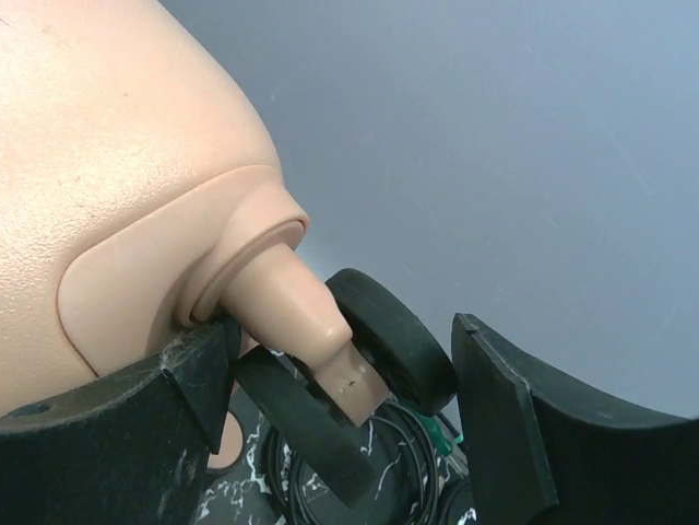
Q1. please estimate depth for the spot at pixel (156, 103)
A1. 11.9 centimetres

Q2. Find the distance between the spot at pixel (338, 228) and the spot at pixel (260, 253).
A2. 34.3 centimetres

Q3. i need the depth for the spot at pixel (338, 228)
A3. 47.1 centimetres

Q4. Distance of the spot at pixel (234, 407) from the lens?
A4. 39.9 centimetres

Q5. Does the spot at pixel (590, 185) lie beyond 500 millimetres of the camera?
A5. No

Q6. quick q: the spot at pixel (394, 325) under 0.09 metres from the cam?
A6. No

